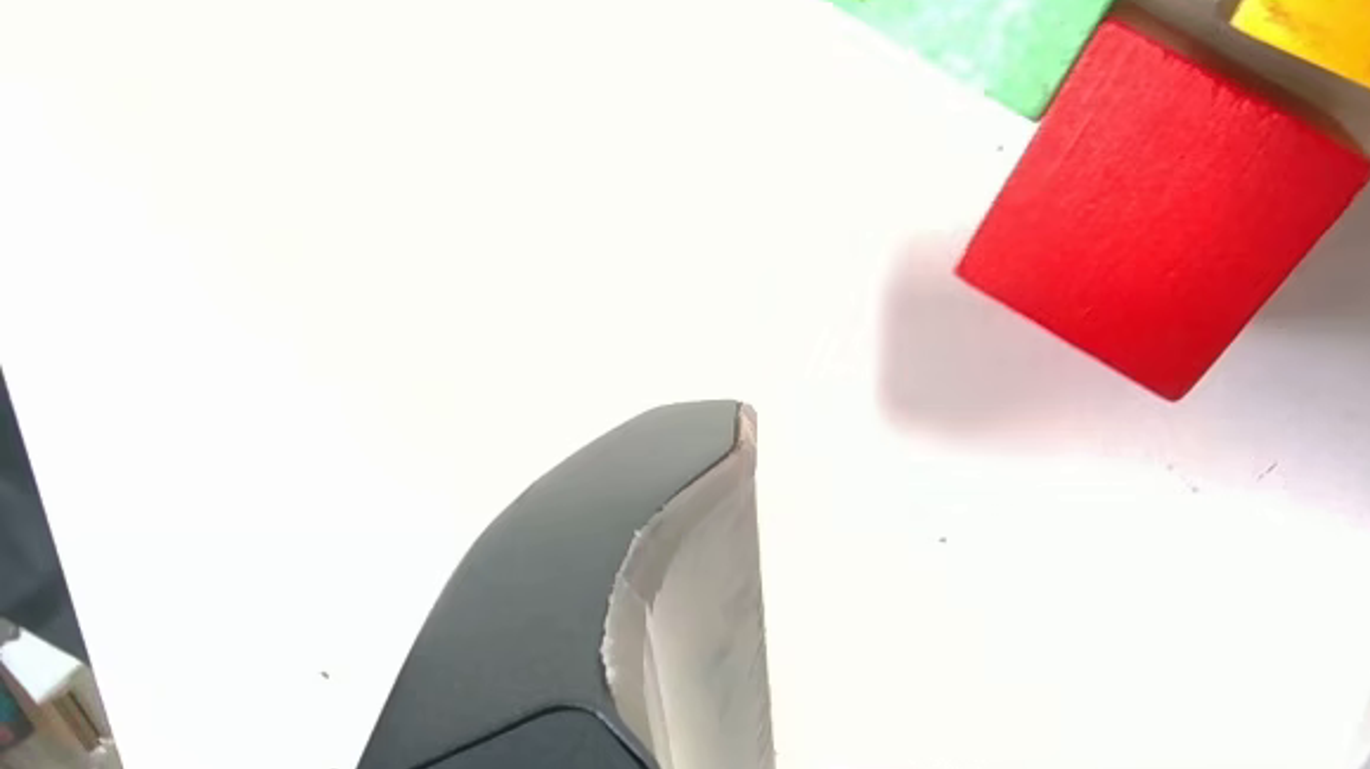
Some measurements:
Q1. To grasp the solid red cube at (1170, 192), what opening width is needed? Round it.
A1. 4 cm.

